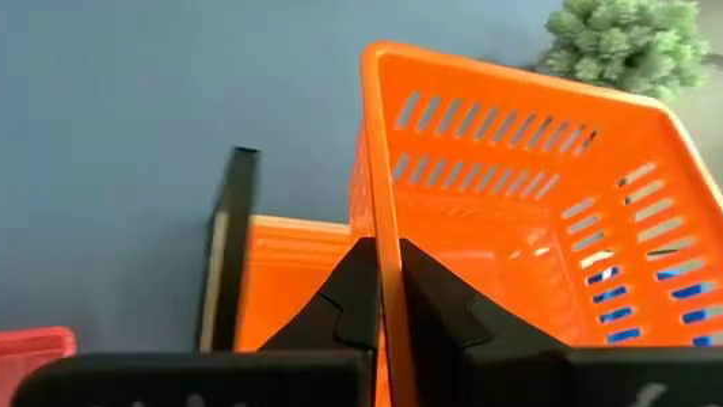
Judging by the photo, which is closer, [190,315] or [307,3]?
[190,315]

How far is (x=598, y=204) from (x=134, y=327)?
0.960ft

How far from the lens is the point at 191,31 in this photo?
1.176 ft

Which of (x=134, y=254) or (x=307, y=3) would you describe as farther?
(x=307, y=3)

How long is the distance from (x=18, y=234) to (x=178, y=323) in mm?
120

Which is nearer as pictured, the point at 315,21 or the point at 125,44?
the point at 125,44

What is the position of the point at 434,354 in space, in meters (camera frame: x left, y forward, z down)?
(-0.012, 0.072, 0.024)

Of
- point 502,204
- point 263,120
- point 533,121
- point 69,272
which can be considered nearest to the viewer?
point 533,121

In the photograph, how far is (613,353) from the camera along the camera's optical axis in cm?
3.8

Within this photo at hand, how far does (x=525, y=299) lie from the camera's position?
17.8 cm

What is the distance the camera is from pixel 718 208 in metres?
0.141

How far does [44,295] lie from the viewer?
11.25 inches

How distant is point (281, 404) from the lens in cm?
3.6

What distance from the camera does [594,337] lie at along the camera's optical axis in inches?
6.88

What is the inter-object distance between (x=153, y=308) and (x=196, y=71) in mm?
187

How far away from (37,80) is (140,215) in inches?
4.80

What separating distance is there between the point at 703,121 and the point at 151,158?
2516mm

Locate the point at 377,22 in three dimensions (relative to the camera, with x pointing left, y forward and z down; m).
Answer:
(-0.016, 0.431, -0.179)

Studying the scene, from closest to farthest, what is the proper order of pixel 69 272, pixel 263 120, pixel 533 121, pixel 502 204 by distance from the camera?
pixel 533 121 < pixel 502 204 < pixel 69 272 < pixel 263 120

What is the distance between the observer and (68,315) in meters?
0.289

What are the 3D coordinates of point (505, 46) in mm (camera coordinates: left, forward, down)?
(-160, 487, -174)

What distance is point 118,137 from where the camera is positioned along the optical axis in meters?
0.323

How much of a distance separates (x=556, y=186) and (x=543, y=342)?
13.5 cm
